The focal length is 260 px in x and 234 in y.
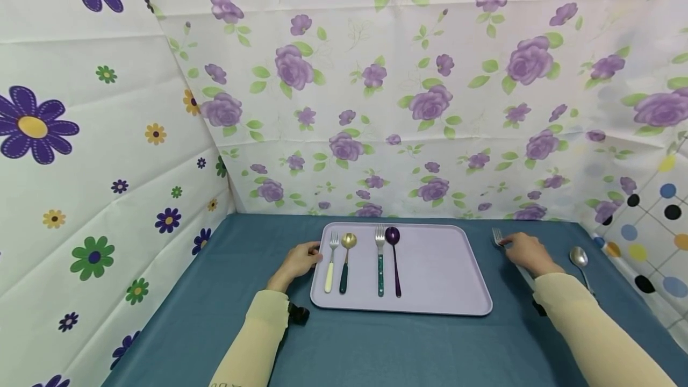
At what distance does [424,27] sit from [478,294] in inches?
22.97

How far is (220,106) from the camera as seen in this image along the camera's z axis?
1.830 feet

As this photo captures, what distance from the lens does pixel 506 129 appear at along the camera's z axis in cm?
58.2

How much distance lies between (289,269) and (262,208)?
301 millimetres

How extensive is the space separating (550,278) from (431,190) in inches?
13.44

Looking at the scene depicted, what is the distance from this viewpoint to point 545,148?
614mm

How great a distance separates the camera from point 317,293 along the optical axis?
57.4 centimetres

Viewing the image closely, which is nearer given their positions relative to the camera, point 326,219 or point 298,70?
point 298,70

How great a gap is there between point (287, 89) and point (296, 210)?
0.376 m

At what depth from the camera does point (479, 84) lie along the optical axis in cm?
52.4

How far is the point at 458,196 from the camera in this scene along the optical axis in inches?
28.59

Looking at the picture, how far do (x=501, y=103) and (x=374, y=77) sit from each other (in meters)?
0.272

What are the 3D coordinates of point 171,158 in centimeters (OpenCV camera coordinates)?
(-34.3, -7.7, 51.8)

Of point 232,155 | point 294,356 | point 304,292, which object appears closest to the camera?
point 294,356

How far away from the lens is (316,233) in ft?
2.454

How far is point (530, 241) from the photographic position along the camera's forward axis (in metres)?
0.549

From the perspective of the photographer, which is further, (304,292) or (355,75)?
(304,292)

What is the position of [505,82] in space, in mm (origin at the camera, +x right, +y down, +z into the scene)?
(314, -247, 522)

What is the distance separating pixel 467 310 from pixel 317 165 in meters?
0.485

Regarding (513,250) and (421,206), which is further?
(421,206)

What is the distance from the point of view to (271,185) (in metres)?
0.727

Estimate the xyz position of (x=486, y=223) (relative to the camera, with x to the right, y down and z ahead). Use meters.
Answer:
(0.400, 0.091, 0.749)

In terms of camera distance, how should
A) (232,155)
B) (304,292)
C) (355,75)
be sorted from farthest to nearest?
1. (232,155)
2. (304,292)
3. (355,75)
